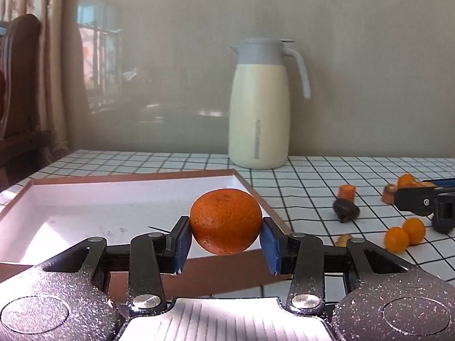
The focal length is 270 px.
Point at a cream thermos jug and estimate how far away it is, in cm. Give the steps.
Pixel: (259, 110)
Edges: (269, 38), (269, 168)
Size in the image = 168 − 38 = 130 px
True size ≈ 26.6 cm
Distance from the camera = focal length × true size ÷ size in the image = 270 × 26.6 ÷ 130 = 55.2 cm
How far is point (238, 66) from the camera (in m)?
0.54
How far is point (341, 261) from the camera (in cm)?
9.0
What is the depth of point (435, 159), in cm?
63.5
